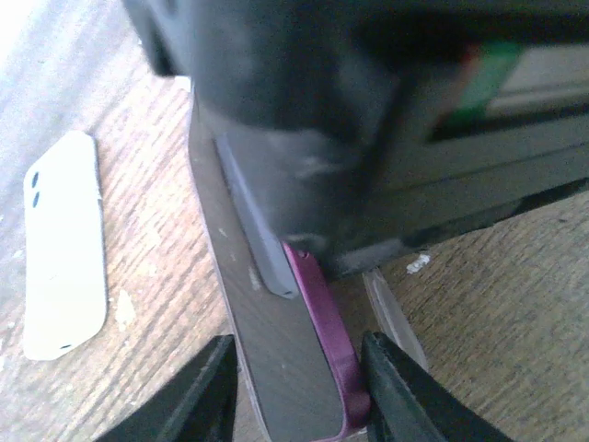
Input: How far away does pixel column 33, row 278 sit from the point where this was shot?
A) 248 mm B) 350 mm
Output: A
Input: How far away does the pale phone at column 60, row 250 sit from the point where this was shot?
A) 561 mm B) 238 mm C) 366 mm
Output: B
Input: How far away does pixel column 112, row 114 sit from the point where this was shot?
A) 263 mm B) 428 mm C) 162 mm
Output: A
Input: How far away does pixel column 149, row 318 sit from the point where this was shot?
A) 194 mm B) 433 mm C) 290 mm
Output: A
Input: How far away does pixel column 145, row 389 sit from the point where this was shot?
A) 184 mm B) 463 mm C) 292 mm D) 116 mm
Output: A
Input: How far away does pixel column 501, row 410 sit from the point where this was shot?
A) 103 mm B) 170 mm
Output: A
